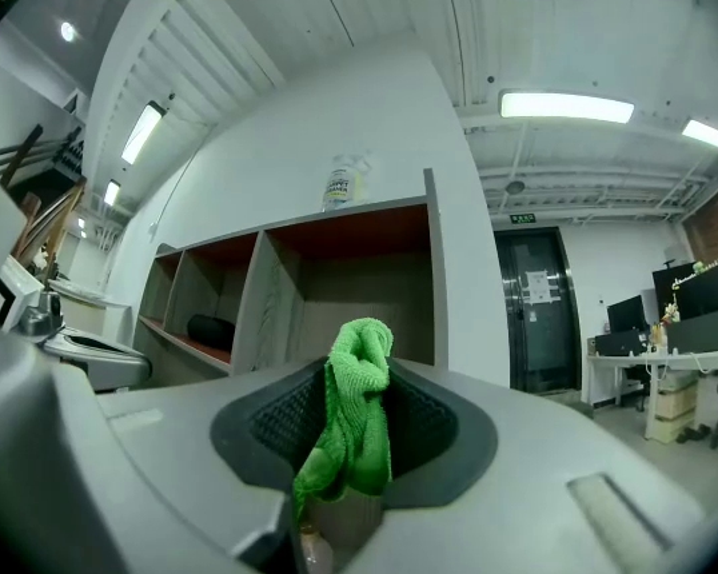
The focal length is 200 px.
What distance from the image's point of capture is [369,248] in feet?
1.076

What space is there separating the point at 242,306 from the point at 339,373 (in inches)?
9.06

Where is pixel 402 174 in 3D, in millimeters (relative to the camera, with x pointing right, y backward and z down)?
(91, -372, -233)

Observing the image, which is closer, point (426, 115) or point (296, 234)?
point (296, 234)

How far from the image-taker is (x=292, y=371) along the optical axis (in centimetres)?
9.1

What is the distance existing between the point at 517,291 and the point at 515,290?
2.6 centimetres

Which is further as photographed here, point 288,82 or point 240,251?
point 288,82

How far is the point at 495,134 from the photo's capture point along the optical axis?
1272mm

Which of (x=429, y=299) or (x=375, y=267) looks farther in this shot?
(x=375, y=267)

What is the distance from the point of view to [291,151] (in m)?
0.558

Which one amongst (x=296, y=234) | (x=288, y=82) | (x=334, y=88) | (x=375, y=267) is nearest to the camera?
(x=296, y=234)

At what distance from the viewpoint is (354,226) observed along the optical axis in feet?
0.852

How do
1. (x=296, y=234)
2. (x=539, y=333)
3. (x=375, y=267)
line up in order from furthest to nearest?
(x=539, y=333) → (x=375, y=267) → (x=296, y=234)

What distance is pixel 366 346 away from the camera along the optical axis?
0.107 metres

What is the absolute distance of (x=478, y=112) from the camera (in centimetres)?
113.3

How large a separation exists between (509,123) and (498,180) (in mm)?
694

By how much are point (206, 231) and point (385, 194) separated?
2.240 feet

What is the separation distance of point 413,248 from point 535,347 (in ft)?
9.644

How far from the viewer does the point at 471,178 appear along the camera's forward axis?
0.317 metres

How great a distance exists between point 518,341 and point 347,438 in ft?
9.894

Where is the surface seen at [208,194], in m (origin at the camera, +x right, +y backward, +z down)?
(-0.699, -0.739, -0.410)

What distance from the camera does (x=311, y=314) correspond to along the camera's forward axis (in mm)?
376

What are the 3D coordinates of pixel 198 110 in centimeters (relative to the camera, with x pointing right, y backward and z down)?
(-163.8, -121.9, -171.2)
